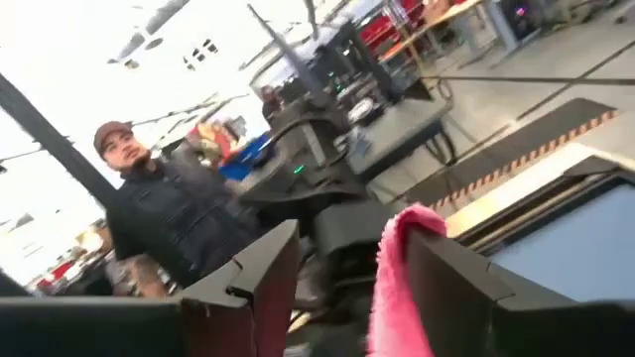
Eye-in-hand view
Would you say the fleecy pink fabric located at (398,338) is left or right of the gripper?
right
